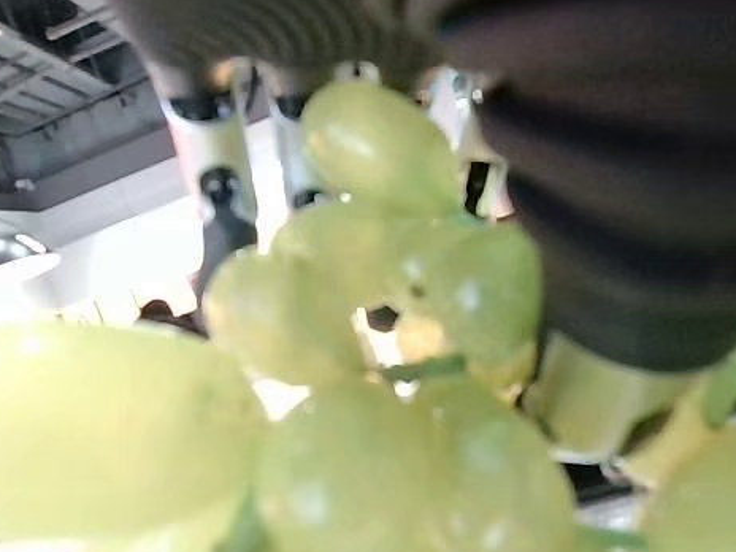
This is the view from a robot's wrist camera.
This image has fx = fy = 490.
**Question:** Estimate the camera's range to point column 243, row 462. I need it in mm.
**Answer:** Looks like 64 mm.

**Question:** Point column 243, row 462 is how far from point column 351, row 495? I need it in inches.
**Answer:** I get 0.7 in.

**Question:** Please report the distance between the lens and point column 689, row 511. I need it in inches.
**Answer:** Its depth is about 2.5 in.

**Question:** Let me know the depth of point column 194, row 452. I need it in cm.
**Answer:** Looks like 6.2 cm.

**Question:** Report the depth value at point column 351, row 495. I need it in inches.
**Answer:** Roughly 2.2 in from the viewpoint.

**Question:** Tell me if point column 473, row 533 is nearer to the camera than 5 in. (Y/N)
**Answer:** Y

